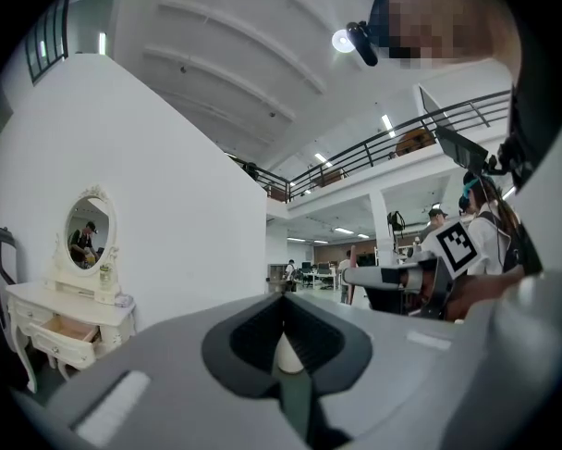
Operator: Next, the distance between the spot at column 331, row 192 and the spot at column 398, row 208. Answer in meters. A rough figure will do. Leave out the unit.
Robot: 2.35
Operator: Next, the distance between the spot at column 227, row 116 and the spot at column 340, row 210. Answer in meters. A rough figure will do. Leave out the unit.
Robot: 5.33
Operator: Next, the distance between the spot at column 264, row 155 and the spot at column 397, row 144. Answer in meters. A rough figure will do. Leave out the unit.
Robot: 5.14
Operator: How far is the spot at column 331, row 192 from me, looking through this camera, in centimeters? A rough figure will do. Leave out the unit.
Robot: 298
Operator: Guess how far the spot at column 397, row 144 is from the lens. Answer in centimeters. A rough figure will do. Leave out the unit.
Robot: 231
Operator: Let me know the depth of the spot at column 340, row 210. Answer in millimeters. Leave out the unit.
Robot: 4043
